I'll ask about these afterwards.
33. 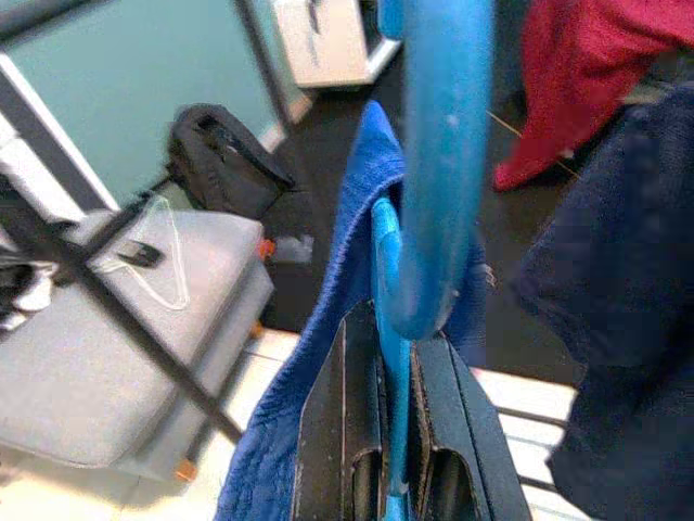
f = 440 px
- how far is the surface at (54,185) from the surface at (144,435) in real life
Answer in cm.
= 73
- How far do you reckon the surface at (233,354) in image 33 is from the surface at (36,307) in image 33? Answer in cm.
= 40
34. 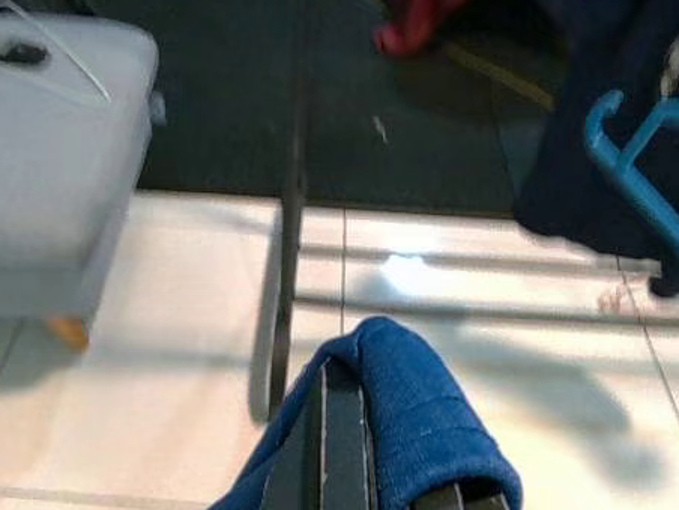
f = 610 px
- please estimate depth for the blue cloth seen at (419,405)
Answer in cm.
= 8
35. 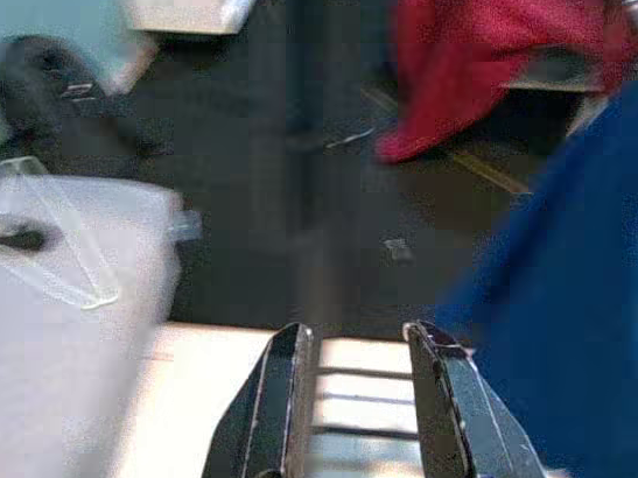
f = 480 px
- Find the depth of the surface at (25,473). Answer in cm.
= 52
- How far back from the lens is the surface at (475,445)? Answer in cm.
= 7
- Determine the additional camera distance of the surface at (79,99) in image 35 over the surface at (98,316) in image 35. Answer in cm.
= 55
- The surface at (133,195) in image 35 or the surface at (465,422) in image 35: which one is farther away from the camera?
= surface at (133,195) in image 35
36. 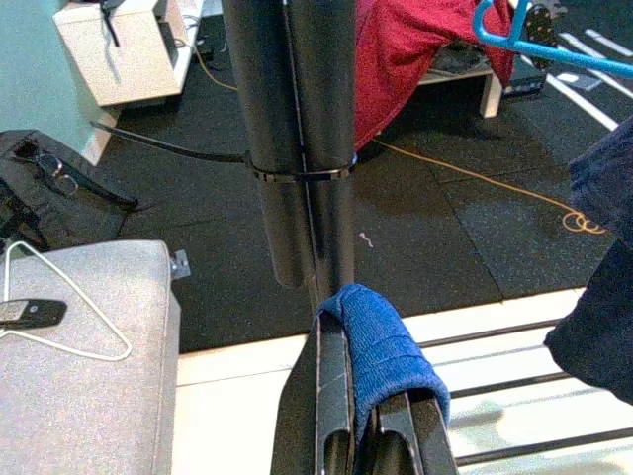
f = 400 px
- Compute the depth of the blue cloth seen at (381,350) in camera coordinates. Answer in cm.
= 7
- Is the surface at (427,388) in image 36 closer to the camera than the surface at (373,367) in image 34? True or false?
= True
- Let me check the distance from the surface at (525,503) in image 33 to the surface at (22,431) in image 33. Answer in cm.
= 88
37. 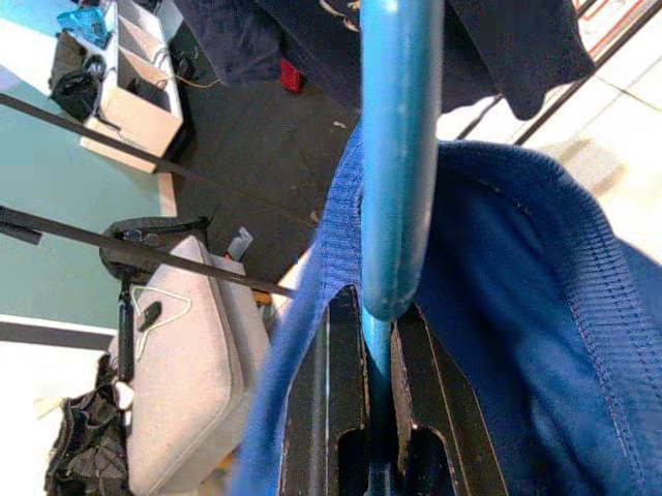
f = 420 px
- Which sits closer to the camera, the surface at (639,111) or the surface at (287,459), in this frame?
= surface at (287,459)
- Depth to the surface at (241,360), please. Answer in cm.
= 97
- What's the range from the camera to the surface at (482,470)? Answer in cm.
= 6
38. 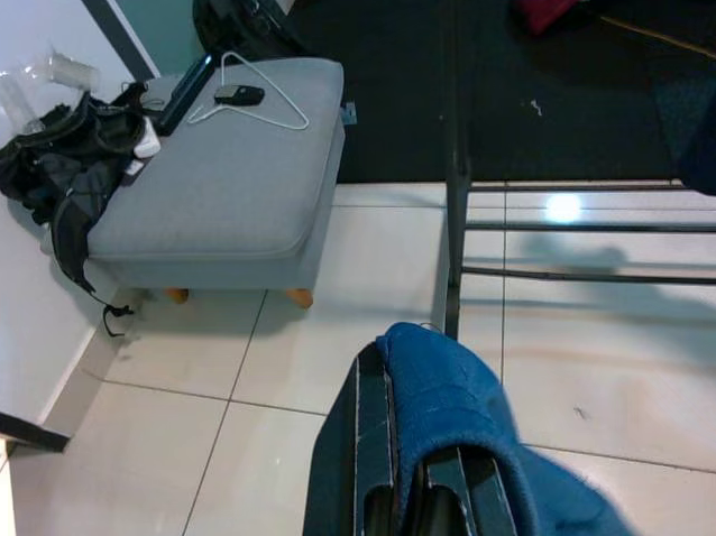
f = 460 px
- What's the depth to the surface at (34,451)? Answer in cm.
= 104
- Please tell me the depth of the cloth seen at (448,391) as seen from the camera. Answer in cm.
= 8
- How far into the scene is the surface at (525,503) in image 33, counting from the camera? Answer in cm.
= 6
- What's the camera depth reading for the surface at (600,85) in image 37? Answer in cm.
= 85
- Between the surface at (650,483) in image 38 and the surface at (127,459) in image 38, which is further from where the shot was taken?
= surface at (127,459) in image 38
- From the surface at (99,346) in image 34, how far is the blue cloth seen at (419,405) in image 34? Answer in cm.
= 105
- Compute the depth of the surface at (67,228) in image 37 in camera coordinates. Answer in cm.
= 55
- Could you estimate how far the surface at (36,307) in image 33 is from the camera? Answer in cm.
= 88
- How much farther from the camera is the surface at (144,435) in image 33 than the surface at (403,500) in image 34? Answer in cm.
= 63
